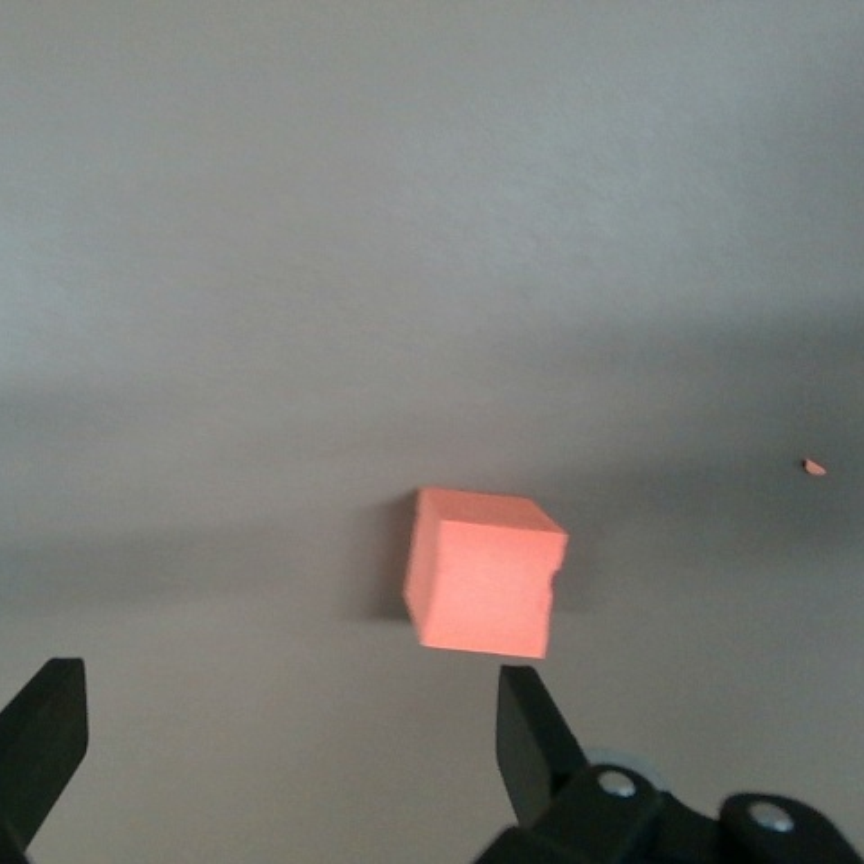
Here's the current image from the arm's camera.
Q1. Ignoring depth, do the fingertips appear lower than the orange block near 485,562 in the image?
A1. yes

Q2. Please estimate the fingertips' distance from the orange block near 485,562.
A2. 170 millimetres

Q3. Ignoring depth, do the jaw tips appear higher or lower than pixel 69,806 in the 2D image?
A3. higher

